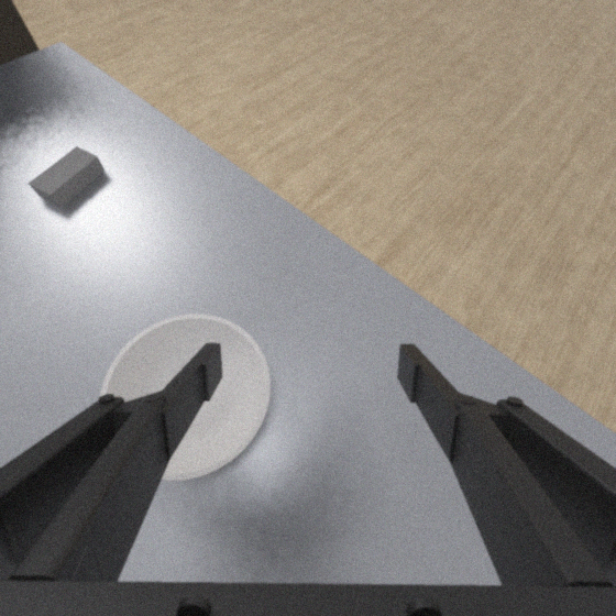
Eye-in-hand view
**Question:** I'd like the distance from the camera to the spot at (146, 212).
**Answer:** about 279 mm

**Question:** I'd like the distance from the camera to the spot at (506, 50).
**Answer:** about 1655 mm

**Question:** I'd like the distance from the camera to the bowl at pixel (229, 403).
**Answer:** about 215 mm

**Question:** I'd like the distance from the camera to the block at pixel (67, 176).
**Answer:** about 269 mm

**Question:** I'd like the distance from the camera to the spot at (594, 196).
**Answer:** about 1249 mm

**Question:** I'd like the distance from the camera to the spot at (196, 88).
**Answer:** about 1295 mm

